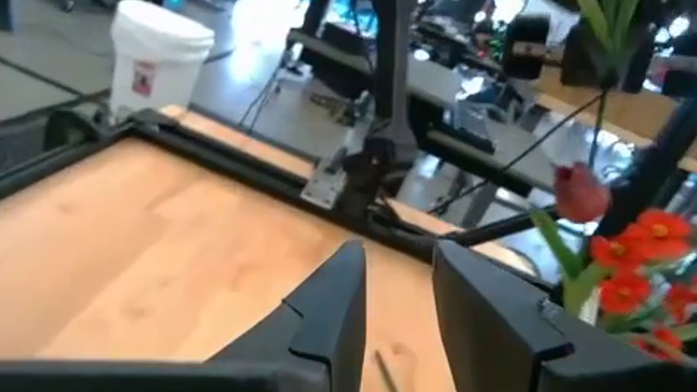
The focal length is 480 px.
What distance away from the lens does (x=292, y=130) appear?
338.0cm

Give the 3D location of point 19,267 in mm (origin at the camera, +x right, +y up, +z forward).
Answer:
(-310, -67, 452)

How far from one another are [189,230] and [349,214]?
0.255m

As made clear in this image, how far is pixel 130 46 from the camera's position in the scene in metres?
2.246

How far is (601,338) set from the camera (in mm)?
63

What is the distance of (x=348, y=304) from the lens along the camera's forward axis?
7.5cm

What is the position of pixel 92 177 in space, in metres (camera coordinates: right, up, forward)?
(-0.330, 0.024, 0.615)

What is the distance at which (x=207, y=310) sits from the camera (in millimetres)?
498

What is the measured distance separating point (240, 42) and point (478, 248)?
4.318 metres

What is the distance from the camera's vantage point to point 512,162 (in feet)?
3.937

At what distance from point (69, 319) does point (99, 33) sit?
3854 millimetres

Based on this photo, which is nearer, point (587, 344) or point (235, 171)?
point (587, 344)

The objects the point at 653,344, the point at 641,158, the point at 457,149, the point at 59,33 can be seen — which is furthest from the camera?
the point at 59,33

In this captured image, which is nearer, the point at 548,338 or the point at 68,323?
the point at 548,338

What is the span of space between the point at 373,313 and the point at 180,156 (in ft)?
1.280

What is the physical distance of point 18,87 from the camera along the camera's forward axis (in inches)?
98.59

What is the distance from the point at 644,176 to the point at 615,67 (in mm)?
328

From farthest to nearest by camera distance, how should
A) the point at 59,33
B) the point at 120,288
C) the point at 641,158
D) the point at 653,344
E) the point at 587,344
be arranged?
the point at 59,33
the point at 641,158
the point at 120,288
the point at 653,344
the point at 587,344

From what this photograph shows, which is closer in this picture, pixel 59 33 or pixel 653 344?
pixel 653 344

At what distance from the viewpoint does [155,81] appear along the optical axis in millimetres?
2329

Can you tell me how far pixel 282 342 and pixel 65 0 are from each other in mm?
4813

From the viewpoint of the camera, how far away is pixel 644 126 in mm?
1845

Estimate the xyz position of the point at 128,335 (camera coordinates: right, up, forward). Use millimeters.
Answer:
(-199, -126, 435)
